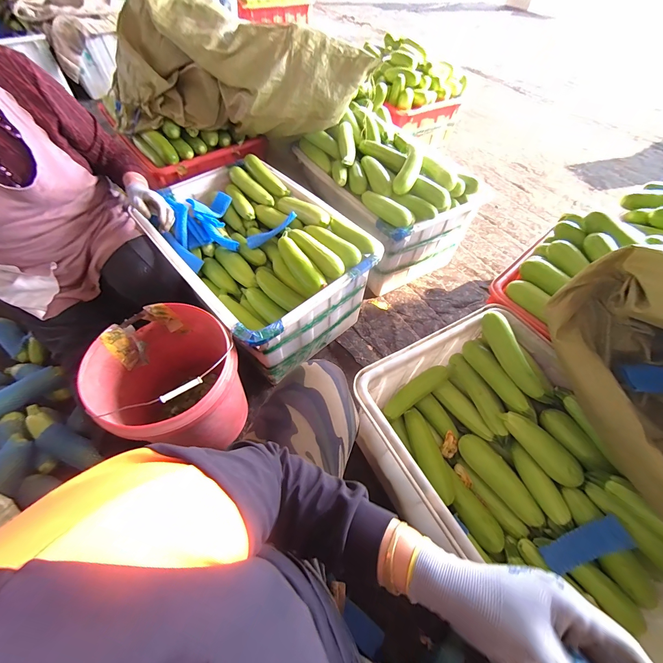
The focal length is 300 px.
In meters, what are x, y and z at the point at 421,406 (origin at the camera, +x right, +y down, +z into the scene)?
(0.253, 0.210, 0.844)

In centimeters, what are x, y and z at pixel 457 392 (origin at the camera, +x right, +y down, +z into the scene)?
(34.0, 16.4, 80.9)

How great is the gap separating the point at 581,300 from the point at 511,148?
1947 mm

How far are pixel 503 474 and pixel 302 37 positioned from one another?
1.35 metres

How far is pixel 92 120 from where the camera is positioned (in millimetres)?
820

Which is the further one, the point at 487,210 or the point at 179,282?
the point at 487,210

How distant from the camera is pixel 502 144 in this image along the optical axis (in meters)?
2.04

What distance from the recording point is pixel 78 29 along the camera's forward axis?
1.79m

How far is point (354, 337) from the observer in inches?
44.05

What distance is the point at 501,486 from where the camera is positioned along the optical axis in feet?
2.42

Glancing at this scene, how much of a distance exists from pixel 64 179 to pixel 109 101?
70.1 centimetres

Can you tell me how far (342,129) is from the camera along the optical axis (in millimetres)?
1119

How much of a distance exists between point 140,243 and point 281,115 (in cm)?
61.6

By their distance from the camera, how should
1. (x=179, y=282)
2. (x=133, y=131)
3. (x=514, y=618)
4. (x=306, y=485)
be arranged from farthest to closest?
(x=133, y=131), (x=179, y=282), (x=306, y=485), (x=514, y=618)

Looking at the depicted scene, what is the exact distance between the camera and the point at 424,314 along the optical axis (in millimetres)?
1186

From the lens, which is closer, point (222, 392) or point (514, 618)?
point (514, 618)

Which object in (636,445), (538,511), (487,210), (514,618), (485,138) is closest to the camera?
(514,618)

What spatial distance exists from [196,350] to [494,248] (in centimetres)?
139.2

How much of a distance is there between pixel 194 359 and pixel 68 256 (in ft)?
1.52

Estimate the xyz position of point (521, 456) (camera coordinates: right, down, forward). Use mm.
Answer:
(452, 299, 716)

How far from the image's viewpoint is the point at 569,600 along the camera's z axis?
23.6 cm

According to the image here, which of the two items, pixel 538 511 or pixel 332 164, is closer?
pixel 538 511

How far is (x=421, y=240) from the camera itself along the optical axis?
3.481ft
